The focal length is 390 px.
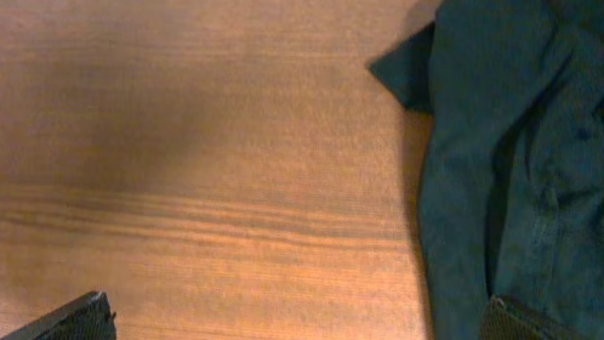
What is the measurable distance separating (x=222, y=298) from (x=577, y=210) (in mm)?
291

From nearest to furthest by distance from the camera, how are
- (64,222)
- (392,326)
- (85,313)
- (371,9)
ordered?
1. (85,313)
2. (392,326)
3. (64,222)
4. (371,9)

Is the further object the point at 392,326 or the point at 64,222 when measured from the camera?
the point at 64,222

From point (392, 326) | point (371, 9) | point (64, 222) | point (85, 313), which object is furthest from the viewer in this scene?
point (371, 9)

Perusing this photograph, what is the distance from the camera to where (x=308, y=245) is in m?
0.320

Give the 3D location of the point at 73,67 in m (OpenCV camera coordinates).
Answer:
(-0.229, -0.103, 0.388)

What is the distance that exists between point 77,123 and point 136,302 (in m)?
0.180

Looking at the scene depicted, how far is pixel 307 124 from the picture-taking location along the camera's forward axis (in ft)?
1.166

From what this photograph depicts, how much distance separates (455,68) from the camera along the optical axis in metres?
0.328

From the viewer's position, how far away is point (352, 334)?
0.297 meters

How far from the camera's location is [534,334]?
0.249ft

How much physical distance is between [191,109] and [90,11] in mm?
170

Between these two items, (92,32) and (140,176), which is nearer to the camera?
(140,176)

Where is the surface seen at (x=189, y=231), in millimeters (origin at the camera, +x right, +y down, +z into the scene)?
(-94, 51, 328)

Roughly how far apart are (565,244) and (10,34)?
1.834 ft

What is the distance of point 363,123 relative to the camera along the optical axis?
0.353 m

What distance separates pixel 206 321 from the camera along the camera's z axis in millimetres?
304

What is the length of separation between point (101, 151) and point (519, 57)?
37.4cm

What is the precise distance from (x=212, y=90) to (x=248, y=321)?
0.209 metres

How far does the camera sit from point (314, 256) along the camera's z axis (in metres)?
0.317

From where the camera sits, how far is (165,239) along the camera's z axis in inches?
12.87

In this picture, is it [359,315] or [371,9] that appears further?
[371,9]

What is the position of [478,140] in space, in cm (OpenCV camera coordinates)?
(14.0, -2.4, 31.4)
